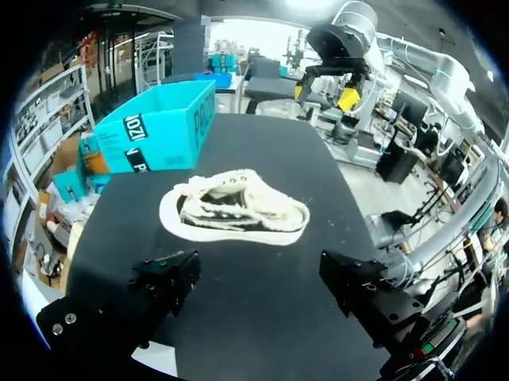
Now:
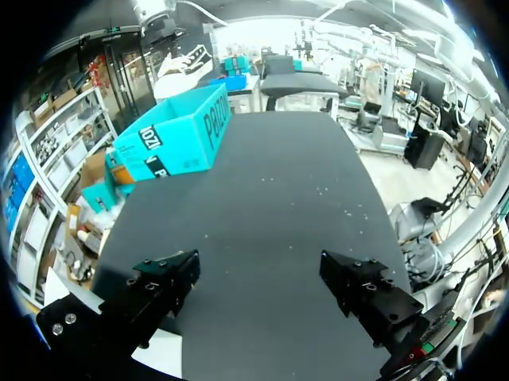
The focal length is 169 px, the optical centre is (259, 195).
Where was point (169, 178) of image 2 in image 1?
[149, 174]
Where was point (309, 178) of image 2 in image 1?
[294, 187]
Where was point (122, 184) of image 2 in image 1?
[94, 174]
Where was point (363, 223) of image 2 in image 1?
[345, 233]
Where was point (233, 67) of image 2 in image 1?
[220, 64]
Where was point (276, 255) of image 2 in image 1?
[265, 261]
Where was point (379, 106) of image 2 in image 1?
[357, 120]
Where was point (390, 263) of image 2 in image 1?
hidden
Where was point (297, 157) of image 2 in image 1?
[281, 164]
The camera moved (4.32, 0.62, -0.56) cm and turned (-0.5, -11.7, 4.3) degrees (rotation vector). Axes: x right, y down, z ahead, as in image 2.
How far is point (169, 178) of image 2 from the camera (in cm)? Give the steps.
Same point in image 1: (149, 174)
Lens distortion: too large to triangulate
Depth ≈ 42.4 cm
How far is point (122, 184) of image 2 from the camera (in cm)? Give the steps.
Same point in image 1: (94, 174)
Lens distortion: too large to triangulate
Depth ≈ 131.8 cm
